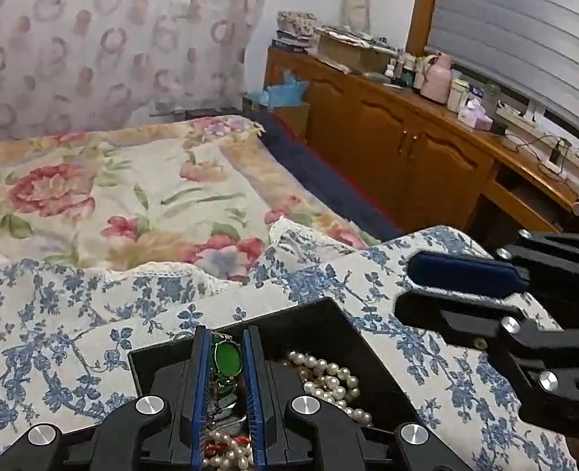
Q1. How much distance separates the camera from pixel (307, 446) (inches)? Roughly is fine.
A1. Somewhere near 3 inches.

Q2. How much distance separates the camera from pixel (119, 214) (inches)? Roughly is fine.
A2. Somewhere near 30 inches.

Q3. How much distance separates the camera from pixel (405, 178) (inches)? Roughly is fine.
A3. Somewhere near 58 inches.

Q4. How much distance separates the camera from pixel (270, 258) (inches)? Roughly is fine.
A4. Somewhere near 25 inches.

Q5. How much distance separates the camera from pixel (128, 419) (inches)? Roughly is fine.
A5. Somewhere near 3 inches.

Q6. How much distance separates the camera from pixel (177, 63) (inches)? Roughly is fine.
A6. Somewhere near 68 inches.

